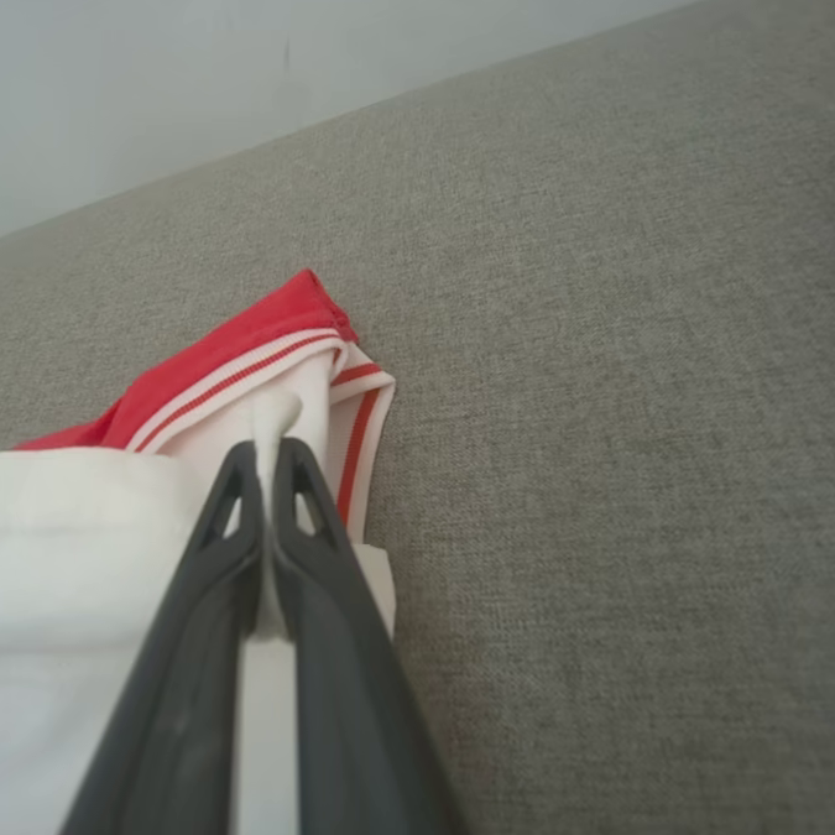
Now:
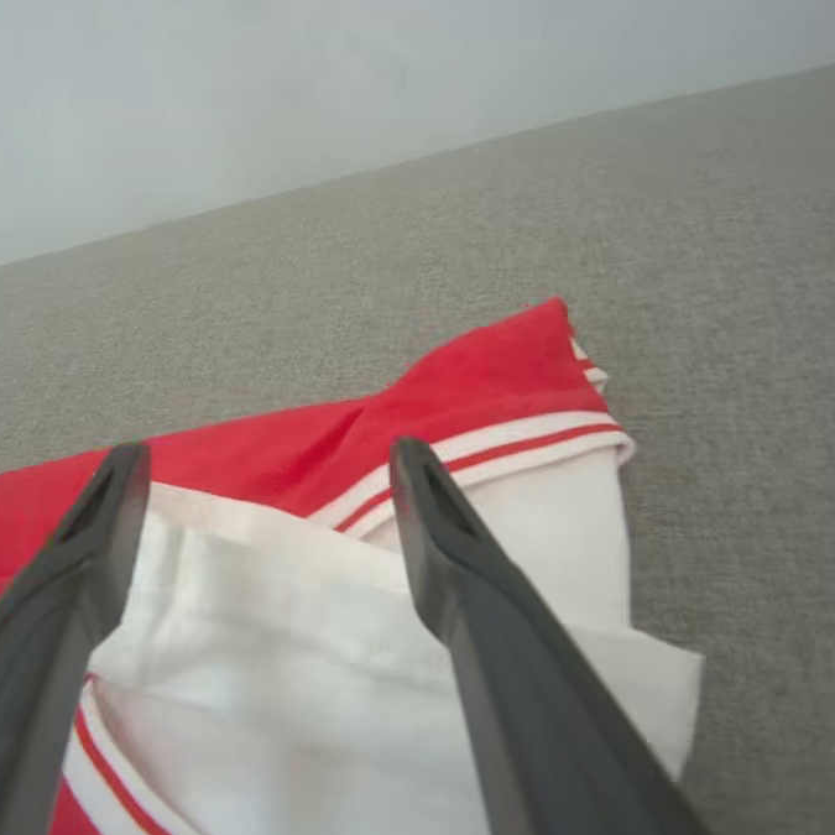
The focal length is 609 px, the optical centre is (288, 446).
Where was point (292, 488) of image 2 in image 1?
hidden
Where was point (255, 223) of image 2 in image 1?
[96, 226]
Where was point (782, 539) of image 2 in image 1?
[554, 550]
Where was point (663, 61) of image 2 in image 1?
[513, 19]
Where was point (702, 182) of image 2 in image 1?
[514, 152]
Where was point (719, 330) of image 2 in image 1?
[512, 317]
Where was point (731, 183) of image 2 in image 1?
[542, 151]
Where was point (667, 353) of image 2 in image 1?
[461, 346]
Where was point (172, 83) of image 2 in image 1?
[20, 79]
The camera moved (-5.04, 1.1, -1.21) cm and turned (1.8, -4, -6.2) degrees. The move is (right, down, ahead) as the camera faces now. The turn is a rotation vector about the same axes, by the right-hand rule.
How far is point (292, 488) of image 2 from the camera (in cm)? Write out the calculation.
In image 1: hidden, so can't triangulate
Depth ≈ 18.5 cm
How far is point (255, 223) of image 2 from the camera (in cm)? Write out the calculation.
In image 1: (96, 226)
Lens distortion: small
With the camera's turn undone = (96, 226) rotated by (-1.8, 4, 6.2) degrees = (167, 235)
Disparity in x = 167 - 255 = -88 px
Pixels from centre = 167 - 288 = -121 px
Depth = (focal length * move right - pixels from centre * move ahead) / disparity = (609 * (-5.04) - (-121) * (-1.21)) / (-88) = (-3069.36 - 146.41) / (-88) = -3215.77 / (-88) = 36.5 cm
